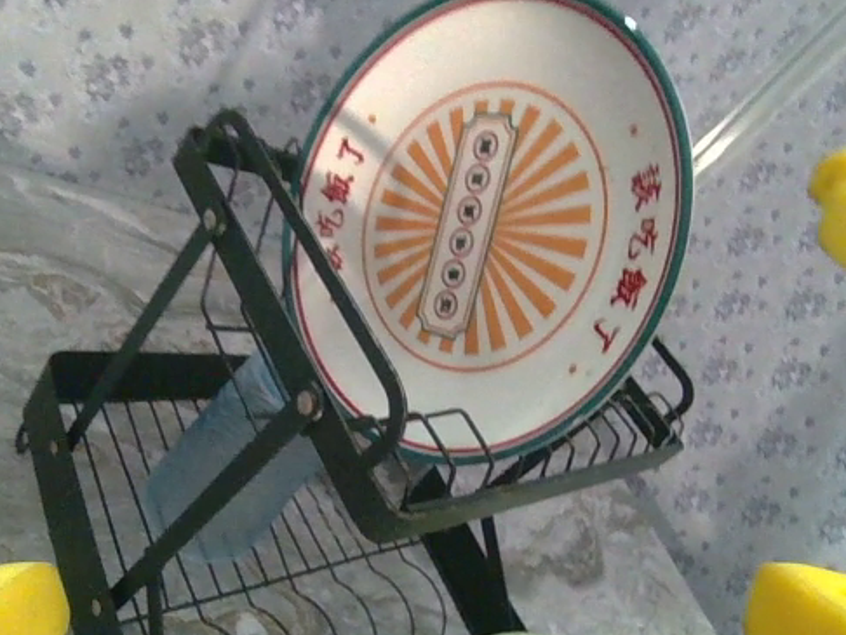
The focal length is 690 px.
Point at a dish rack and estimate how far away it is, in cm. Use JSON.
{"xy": [373, 578], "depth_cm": 51.7}
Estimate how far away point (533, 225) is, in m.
0.276
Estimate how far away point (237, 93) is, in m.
0.643
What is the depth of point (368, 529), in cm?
22.8
